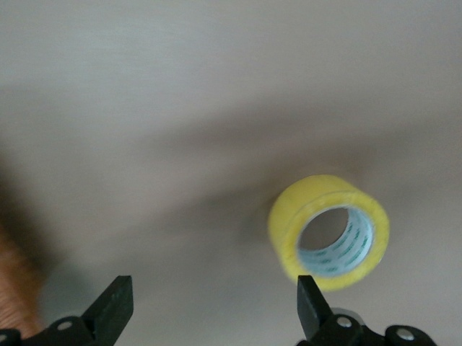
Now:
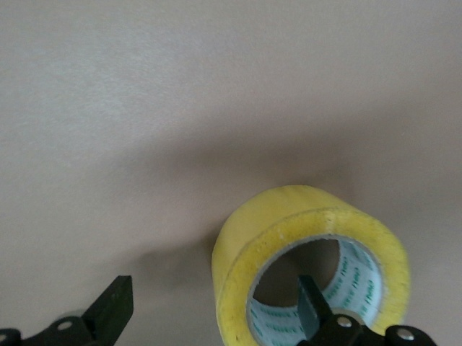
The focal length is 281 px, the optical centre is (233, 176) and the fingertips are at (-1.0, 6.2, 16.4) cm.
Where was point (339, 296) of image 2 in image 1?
[345, 245]
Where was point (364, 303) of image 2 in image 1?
[359, 250]
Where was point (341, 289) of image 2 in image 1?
[346, 242]
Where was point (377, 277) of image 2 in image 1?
[370, 234]
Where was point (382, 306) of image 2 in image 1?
[370, 251]
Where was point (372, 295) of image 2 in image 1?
[365, 245]
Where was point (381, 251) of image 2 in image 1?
[375, 219]
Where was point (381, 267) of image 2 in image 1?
[373, 228]
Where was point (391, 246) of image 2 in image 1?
[381, 216]
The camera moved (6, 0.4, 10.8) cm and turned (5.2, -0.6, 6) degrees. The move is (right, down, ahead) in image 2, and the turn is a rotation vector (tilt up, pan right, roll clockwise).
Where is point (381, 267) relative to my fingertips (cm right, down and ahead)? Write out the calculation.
In image 1: (373, 228)
Lens distortion: small, but the shift is too small to rely on once the turn is undone
Estimated depth ≈ 14.9 cm
Right of the camera ≈ 8.0 cm
Down from the camera ≈ 4.9 cm
Offset = (right, down, depth) − fingertips = (8.0, 4.9, 14.9) − (-1.0, 6.2, 16.4) = (9.0, -1.3, -1.5) cm
Between the fingers? no
